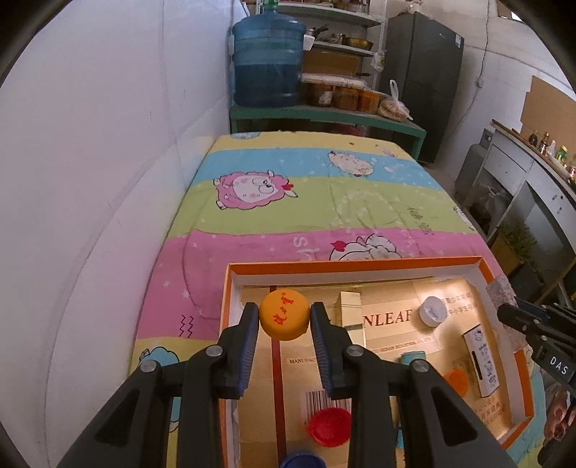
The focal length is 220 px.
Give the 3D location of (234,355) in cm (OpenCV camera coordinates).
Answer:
(-1.9, 3.9, 7.4)

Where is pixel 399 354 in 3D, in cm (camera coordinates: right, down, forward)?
(9.7, 8.7, 15.5)

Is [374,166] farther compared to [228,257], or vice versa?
[374,166]

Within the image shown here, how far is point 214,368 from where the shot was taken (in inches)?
2.67

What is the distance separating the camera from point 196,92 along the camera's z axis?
32.2cm

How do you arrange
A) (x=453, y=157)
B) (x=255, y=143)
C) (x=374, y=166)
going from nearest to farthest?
(x=374, y=166), (x=255, y=143), (x=453, y=157)

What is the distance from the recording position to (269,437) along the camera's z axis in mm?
111

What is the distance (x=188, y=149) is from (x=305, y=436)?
1.363 ft

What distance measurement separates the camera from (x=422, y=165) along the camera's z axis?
67.60 inches

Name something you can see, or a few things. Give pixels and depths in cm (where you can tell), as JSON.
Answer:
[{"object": "water jug", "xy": [266, 61]}, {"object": "orange bottle cap", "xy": [284, 315], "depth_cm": 11.8}, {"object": "striped cartoon blanket", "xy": [316, 201], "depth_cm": 29.8}, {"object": "white wall", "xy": [90, 162]}, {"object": "white Hello Kitty box", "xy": [480, 358]}, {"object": "green shelf", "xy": [324, 115], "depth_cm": 69.2}]

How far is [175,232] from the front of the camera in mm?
252

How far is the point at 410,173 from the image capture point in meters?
0.399

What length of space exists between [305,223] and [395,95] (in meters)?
0.848

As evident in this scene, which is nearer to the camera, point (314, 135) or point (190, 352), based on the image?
point (190, 352)

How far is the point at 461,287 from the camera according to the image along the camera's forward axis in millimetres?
202

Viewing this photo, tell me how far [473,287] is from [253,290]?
268 millimetres

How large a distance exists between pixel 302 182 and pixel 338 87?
2.181ft

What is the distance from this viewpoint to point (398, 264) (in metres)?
0.193
